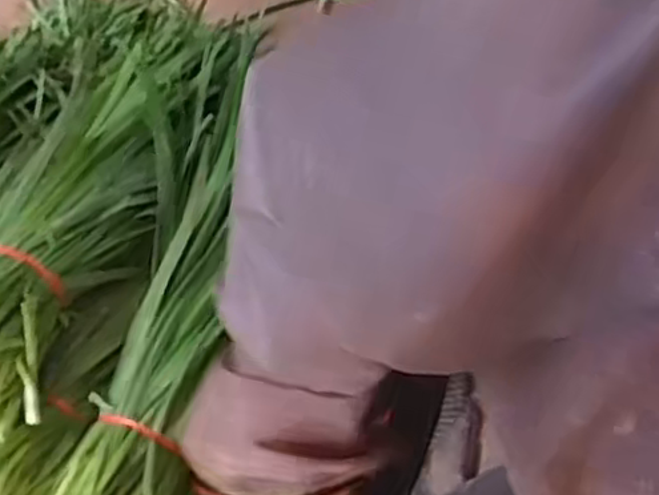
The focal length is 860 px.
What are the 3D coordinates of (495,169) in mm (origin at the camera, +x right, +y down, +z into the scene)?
(42, -20, 220)

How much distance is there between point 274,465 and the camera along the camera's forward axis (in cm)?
41.6

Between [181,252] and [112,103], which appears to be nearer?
[181,252]

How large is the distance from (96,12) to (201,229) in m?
0.475

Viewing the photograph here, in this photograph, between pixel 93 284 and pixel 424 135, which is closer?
pixel 424 135

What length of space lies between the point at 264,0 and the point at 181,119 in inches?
14.89

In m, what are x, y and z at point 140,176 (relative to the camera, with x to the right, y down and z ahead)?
(-0.154, -0.058, 0.703)

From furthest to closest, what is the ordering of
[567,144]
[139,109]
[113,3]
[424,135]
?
1. [113,3]
2. [139,109]
3. [424,135]
4. [567,144]

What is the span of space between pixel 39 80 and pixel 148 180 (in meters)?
0.208

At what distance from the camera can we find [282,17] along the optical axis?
105.5cm

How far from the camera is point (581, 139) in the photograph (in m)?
0.204

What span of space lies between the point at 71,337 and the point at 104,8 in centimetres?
49.6

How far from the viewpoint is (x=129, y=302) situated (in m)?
0.686

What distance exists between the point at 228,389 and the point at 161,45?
1.561 ft

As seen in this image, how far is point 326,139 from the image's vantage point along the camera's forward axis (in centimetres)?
28.9

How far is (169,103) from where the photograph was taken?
0.747m

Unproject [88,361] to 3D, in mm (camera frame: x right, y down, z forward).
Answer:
(-187, 88, 660)

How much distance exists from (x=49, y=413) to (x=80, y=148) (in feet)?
0.722

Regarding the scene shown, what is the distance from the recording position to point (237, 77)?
0.790 m

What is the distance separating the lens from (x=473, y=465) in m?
0.456

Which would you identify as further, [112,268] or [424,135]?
[112,268]

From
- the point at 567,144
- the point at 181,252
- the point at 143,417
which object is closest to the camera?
the point at 567,144

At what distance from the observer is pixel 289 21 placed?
105.1cm
